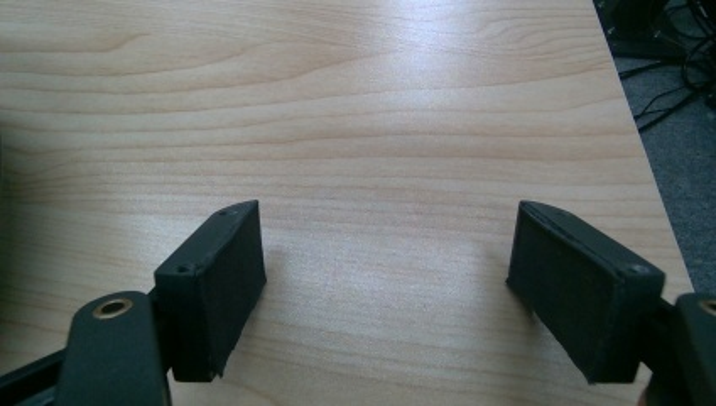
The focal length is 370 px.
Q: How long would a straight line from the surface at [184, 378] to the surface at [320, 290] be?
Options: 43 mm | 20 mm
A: 43 mm
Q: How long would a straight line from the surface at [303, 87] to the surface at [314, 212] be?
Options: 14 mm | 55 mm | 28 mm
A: 55 mm
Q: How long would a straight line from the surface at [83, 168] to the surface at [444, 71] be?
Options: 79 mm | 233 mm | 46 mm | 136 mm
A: 136 mm
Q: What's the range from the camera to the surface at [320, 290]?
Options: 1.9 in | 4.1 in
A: 4.1 in
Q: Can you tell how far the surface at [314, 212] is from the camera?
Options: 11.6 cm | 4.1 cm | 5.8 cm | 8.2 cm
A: 11.6 cm
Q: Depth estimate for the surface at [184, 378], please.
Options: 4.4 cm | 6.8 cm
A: 6.8 cm
